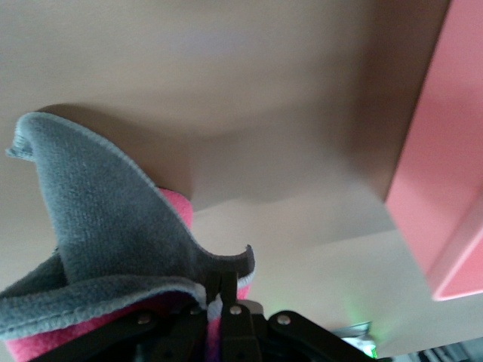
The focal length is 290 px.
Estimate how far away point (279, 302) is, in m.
0.420
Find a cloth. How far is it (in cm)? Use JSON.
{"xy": [99, 219], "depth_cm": 15.5}
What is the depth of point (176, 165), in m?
0.235
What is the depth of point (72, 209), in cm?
15.6
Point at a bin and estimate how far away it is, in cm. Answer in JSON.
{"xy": [444, 144], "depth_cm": 20.4}
